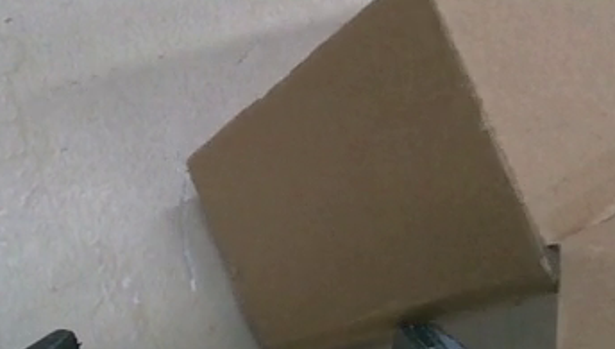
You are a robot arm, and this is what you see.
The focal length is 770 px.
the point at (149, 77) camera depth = 218 mm
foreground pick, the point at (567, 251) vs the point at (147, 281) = the point at (567, 251)
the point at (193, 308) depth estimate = 194 mm
